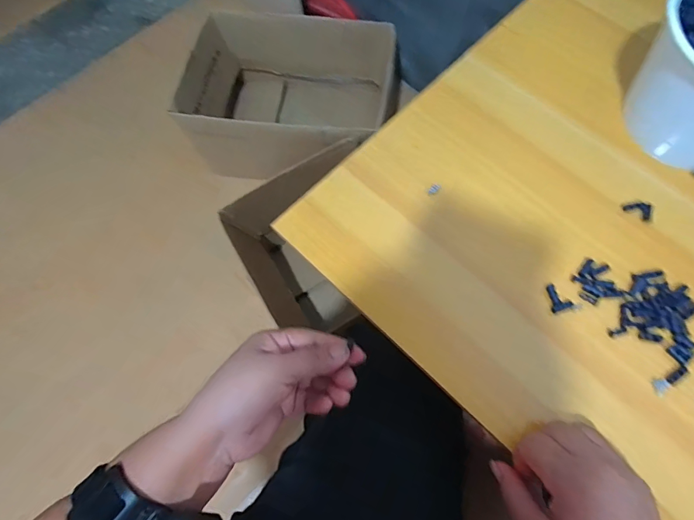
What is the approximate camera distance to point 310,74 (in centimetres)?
95.0

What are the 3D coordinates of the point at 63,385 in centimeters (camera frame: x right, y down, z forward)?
(-71.3, 31.8, 107.3)

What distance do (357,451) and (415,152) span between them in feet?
1.040

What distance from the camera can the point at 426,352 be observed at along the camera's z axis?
344 mm

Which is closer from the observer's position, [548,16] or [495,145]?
[495,145]

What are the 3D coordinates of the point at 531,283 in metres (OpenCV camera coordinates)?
(0.168, 0.021, 0.350)

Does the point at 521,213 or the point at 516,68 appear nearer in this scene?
the point at 521,213

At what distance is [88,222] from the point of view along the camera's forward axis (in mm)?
1220

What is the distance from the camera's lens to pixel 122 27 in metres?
1.223

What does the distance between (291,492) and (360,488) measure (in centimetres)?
6.8

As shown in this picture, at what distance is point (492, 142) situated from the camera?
0.403 m

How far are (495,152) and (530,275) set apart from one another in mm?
134

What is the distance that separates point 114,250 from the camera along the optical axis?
123.9 cm

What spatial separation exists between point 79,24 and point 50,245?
61.1 centimetres

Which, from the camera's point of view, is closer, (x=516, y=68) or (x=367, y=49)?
(x=516, y=68)

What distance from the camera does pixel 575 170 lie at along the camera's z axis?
38.9 centimetres

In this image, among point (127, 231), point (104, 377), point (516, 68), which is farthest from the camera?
point (127, 231)

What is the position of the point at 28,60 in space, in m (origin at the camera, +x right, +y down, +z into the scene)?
(-0.853, -0.540, 1.138)

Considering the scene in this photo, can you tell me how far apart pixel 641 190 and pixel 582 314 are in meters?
0.147

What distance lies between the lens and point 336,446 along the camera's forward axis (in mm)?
421

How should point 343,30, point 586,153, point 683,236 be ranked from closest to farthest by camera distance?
point 683,236, point 586,153, point 343,30

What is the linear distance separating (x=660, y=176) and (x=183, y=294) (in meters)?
1.288

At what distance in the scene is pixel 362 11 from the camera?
981 millimetres
